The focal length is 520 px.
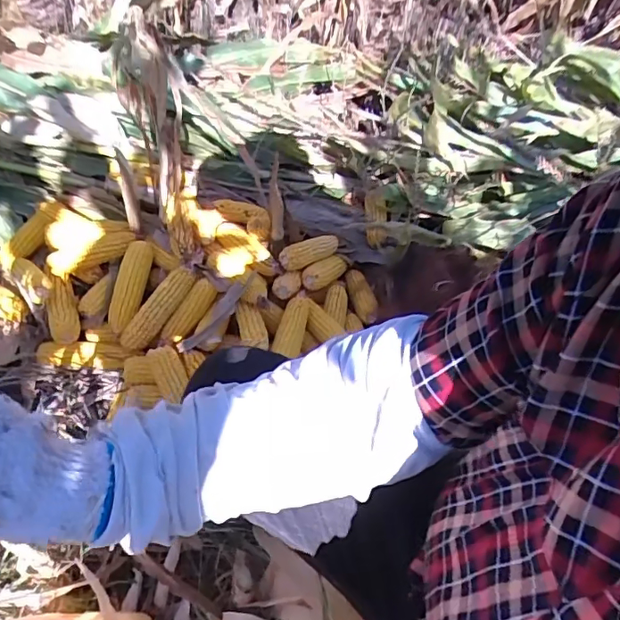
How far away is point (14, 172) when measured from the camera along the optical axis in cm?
113.8

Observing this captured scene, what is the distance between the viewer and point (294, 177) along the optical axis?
129.5cm

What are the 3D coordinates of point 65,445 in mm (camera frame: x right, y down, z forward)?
(-143, 79, 297)

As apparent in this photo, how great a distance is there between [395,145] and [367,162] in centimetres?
8.9

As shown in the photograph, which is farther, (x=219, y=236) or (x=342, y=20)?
(x=342, y=20)

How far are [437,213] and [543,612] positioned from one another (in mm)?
1108

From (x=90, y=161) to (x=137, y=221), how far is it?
10.07 inches

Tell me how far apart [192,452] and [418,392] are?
153 millimetres

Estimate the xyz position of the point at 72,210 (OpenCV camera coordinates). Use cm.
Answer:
(-50.6, -21.1, 109.7)

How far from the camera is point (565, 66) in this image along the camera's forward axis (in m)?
1.421

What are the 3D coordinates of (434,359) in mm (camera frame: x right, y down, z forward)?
(81, 32, 338)

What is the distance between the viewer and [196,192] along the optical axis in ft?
4.004

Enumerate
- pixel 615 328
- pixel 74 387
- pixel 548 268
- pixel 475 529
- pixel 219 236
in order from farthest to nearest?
pixel 219 236, pixel 74 387, pixel 475 529, pixel 548 268, pixel 615 328

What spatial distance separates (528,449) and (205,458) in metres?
0.193

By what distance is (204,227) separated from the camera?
107.4cm

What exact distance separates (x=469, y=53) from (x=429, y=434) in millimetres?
1398

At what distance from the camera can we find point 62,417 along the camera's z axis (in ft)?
2.791

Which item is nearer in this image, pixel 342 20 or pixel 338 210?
pixel 338 210

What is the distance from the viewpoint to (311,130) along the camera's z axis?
1.295 metres

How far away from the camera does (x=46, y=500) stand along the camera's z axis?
0.271 meters

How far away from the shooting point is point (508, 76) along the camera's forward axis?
4.758 feet

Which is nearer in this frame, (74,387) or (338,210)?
(74,387)

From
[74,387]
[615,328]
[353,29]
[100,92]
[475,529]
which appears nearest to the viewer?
[615,328]
